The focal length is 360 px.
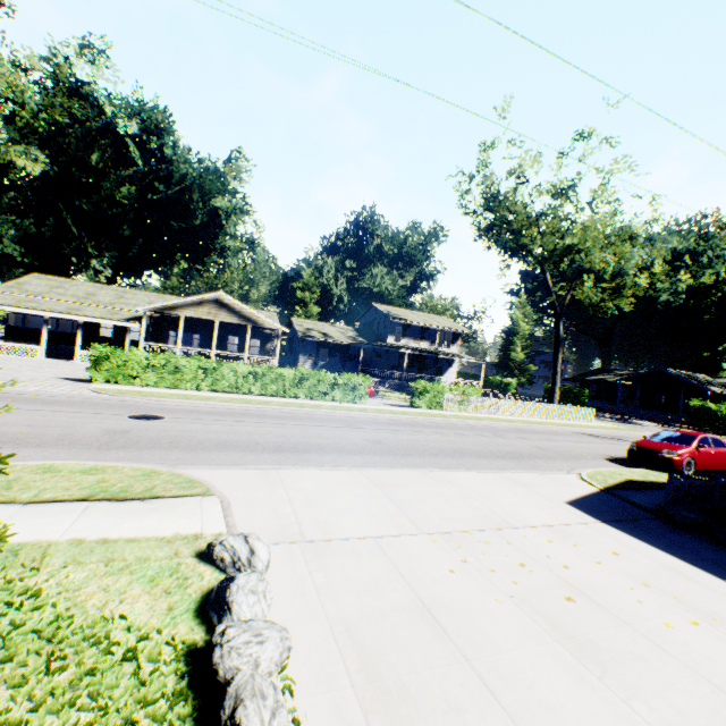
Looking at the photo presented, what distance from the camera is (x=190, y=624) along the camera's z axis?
147 inches

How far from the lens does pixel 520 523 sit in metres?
7.45

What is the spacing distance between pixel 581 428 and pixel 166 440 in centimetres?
2581

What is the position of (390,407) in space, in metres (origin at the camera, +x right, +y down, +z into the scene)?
(1.76, 2.84, 22.98)

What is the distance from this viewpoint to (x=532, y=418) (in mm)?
27984

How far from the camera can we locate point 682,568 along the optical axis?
6.37m

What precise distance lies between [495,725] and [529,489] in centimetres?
732

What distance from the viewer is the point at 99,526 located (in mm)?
5145

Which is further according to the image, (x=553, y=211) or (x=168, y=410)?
(x=553, y=211)

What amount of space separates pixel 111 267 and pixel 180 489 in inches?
2499

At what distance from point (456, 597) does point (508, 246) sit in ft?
97.8

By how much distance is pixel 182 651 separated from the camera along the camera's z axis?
3363 mm

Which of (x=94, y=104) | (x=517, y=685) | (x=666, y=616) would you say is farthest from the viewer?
(x=94, y=104)

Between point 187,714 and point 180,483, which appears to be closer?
point 187,714

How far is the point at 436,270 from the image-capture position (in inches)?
2343

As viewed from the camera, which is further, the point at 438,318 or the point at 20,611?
the point at 438,318

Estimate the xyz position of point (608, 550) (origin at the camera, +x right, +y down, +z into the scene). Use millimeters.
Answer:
(4543, 3473, 6715)

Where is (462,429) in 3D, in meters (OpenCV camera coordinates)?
(5.11, 3.42, 18.69)

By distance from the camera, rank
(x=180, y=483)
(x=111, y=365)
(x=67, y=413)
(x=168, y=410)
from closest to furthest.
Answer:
(x=180, y=483)
(x=67, y=413)
(x=168, y=410)
(x=111, y=365)

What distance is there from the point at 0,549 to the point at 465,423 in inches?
792

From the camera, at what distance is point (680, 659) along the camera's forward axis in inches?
163

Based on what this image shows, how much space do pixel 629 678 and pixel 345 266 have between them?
61696 millimetres

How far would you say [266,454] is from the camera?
989 centimetres
